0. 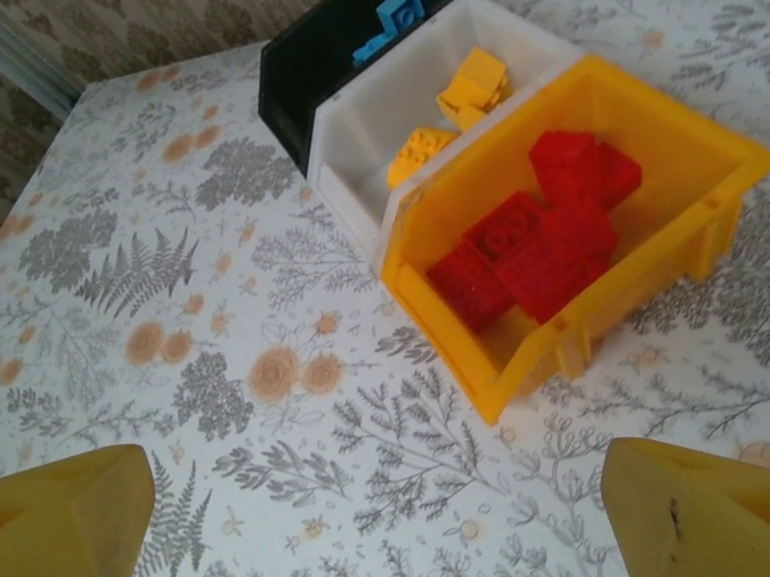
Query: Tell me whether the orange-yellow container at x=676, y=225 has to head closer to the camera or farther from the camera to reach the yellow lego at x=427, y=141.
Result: farther
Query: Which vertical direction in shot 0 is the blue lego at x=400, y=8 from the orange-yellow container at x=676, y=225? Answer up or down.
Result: up
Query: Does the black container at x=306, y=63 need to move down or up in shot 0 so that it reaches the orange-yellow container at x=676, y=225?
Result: down
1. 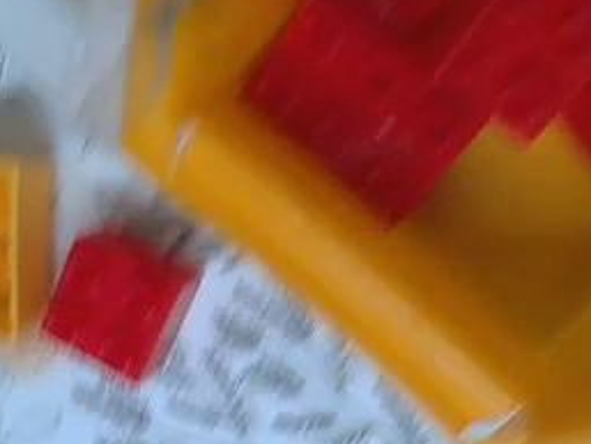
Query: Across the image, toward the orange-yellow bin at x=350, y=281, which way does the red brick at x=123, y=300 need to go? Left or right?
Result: right
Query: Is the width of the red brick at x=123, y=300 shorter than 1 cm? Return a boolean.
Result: false
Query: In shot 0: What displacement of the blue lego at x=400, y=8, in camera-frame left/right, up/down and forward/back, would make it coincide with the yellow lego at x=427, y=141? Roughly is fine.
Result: right by 2 cm; down by 12 cm; back by 4 cm
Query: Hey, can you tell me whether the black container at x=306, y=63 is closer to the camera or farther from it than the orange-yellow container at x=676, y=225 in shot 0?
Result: farther
